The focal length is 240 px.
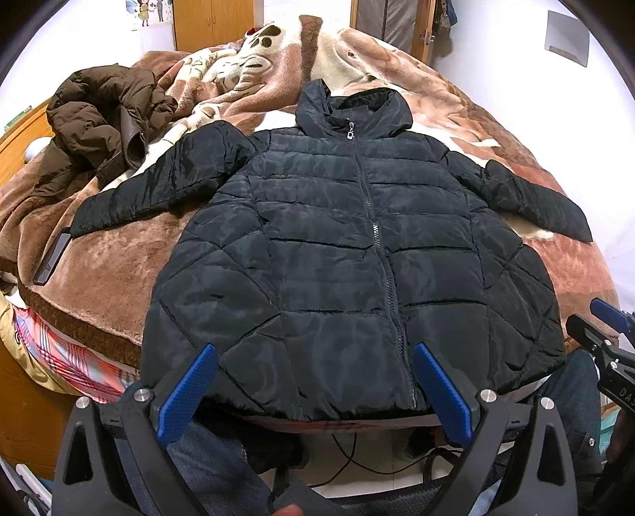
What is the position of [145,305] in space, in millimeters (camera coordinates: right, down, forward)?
(-201, 40, 239)

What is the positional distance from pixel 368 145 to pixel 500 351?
1.385 ft

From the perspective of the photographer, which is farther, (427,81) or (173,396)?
(427,81)

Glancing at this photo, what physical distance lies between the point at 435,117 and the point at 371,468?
1076 mm

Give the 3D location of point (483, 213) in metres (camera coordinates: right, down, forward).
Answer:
(0.275, -0.095, 0.320)

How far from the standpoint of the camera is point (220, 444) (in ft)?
0.56

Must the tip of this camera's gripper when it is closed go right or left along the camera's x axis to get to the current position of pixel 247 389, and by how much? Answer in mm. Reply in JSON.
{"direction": "left", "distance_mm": 51}

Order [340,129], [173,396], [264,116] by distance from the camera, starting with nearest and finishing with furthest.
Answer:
[173,396] → [340,129] → [264,116]

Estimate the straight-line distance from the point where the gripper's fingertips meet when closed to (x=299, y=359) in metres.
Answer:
0.08

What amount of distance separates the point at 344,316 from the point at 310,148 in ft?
1.09

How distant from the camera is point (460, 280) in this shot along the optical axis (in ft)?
0.80

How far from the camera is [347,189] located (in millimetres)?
352

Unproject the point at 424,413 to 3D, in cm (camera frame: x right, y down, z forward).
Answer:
(9.4, 12.0, 16.7)

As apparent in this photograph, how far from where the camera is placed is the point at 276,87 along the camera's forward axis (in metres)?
0.58

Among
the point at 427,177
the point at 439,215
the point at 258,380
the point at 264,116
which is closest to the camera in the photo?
the point at 258,380

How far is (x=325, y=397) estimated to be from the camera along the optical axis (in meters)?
0.17

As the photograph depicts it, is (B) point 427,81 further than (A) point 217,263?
Yes

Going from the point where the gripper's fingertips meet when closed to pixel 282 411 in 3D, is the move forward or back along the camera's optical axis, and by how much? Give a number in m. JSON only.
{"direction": "forward", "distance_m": 0.037}

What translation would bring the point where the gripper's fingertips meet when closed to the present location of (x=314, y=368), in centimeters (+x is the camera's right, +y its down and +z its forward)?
(0.1, 4.4, 6.0)

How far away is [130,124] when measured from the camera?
386mm

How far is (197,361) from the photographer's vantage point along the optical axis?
9.1 cm

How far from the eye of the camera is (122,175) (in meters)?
0.42

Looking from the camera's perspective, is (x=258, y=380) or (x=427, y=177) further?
(x=427, y=177)

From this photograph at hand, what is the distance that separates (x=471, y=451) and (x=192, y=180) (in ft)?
1.40

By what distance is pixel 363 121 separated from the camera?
0.45 m

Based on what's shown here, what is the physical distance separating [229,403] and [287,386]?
4.9cm

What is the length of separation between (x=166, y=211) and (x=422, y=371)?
421 mm
